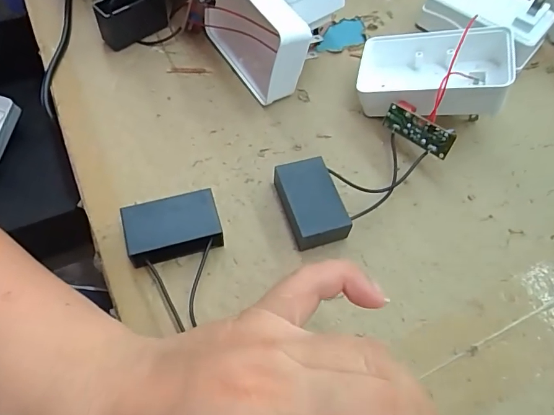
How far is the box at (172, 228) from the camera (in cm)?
22.0
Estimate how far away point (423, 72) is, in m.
0.255
